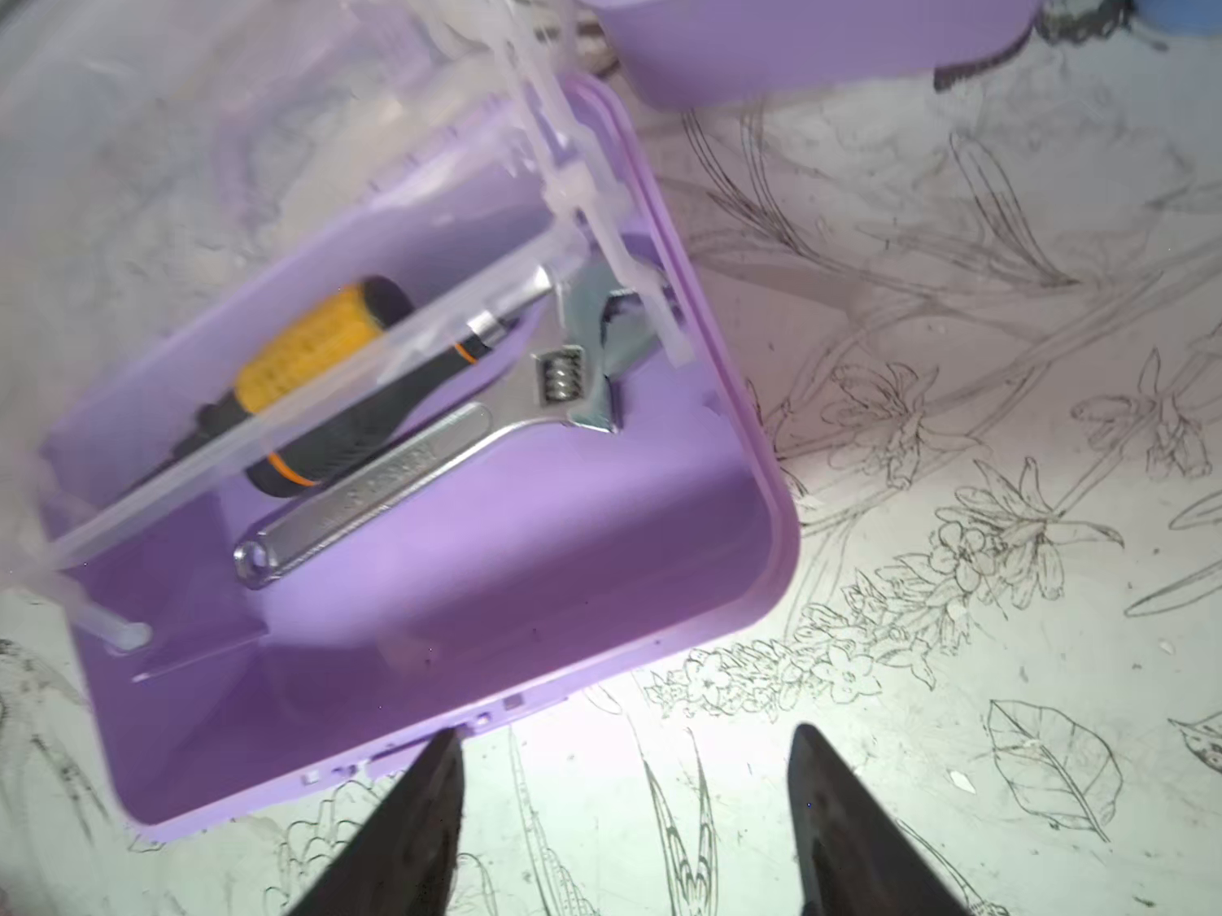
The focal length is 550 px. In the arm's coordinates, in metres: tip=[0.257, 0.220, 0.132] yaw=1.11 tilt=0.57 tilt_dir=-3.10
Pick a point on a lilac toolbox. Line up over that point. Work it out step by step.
Lilac toolbox: at (715, 36)
Where the gripper would land: (685, 661)
Error right in the picture ~ 0.004 m
Error up in the picture ~ 0.175 m
Picture right, in the arm's axes = (cos(yaw), sin(yaw)) = (cos(1.11), sin(1.11)) = (0.445, 0.896)
Picture up, in the arm's axes = (-sin(yaw), cos(yaw)) = (-0.896, 0.445)
Move = error right * picture right + error up * picture up = 0.004 * (0.445, 0.896) + 0.175 * (-0.896, 0.445) = (-0.155, 0.081) m
Target = tip + move = (0.257, 0.220) + (-0.155, 0.081) = (0.102, 0.301) m
Length of the move = sqrt((-0.155)**2 + 0.081**2) = 0.175 m
Already lined up (within 0.02 m)? 0.175 >= 0.02, so no
